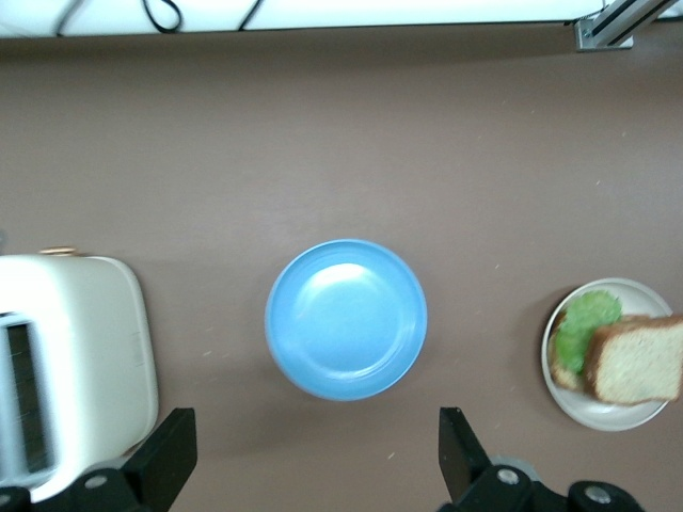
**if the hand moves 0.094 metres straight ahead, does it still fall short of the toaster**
yes

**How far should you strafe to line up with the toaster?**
0.221 metres to the left

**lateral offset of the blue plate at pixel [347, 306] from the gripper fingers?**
0.013 metres to the right

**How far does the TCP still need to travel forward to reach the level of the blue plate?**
0.365 metres

